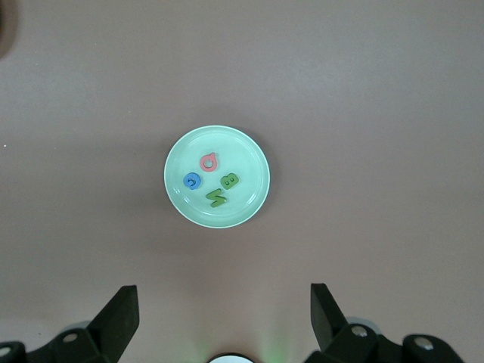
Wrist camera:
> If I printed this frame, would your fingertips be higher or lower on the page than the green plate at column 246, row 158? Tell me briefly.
In the frame, the fingertips appear lower than the green plate at column 246, row 158.
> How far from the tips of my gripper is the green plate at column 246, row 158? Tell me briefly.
The green plate at column 246, row 158 is located 40.8 cm from the end effector's fingertips.
